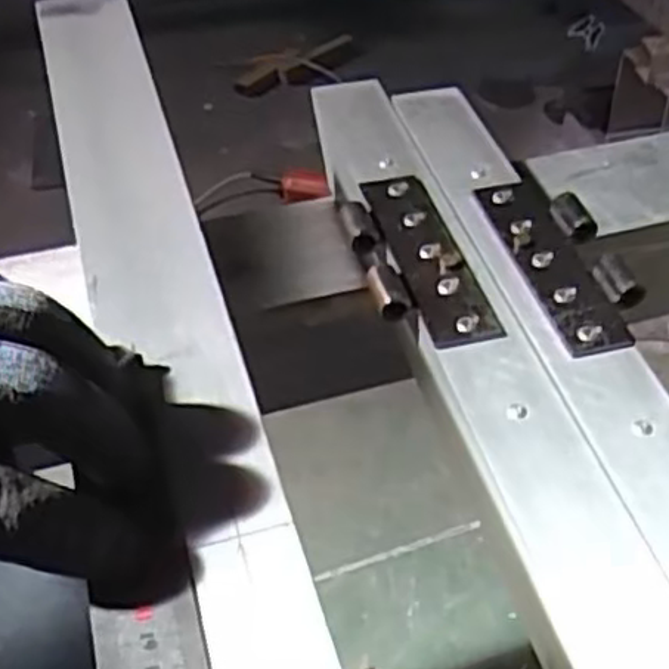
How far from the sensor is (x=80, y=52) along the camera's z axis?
1.632 ft

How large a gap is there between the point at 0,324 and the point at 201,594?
0.095 m

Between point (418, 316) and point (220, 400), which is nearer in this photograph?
point (220, 400)

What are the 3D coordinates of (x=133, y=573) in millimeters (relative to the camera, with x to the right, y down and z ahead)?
(-57, 69, 264)

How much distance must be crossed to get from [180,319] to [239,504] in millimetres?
91

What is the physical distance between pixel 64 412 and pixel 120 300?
0.111m

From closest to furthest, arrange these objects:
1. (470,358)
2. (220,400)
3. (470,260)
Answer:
(220,400)
(470,358)
(470,260)

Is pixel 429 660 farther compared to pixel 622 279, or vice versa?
pixel 429 660

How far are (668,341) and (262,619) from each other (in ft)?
3.779

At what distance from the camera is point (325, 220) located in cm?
64.1

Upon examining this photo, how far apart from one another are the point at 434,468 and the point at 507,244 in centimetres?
63.9

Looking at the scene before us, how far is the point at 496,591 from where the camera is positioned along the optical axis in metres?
1.024

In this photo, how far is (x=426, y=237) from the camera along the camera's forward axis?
1.798 feet

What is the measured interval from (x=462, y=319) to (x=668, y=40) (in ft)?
3.666

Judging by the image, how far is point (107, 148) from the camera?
1.405 feet

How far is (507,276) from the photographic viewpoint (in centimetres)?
51.3

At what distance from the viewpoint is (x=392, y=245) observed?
54.3 cm

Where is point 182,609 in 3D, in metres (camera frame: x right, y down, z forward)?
(-0.043, 0.079, 0.263)

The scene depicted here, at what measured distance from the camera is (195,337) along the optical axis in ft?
1.131

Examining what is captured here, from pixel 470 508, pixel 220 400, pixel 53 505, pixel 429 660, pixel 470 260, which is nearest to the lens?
pixel 53 505

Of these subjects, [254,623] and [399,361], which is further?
[399,361]

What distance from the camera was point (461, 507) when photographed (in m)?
1.107

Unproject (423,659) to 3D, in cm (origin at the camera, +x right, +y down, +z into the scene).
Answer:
(9.6, 35.1, 97.7)
